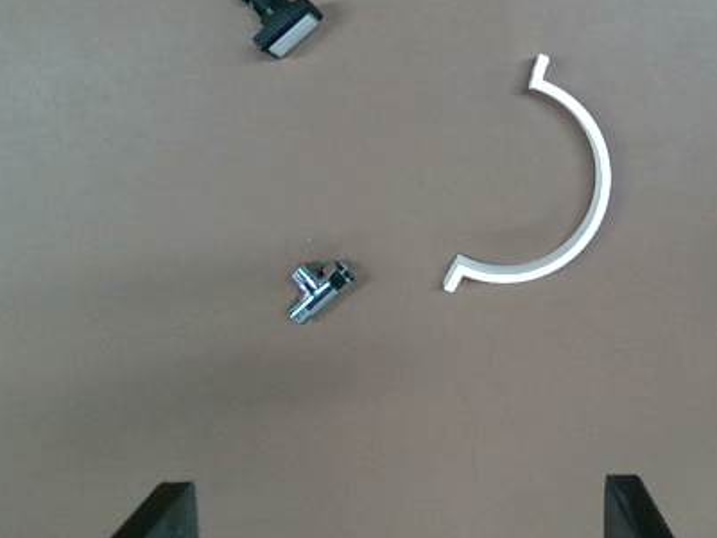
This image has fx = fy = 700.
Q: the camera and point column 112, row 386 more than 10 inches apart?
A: yes
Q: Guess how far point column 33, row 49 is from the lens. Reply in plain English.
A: 22.1 inches from the camera.
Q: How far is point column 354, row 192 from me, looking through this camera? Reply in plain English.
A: Point column 354, row 192 sits about 21.8 inches away.
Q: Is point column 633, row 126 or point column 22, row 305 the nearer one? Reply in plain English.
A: Point column 633, row 126.
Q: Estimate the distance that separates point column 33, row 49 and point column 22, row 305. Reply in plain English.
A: Estimated: 8.1 inches.
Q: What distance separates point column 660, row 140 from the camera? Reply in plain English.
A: Estimated at 20.2 inches.
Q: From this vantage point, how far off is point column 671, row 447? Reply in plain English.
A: 22.3 inches.
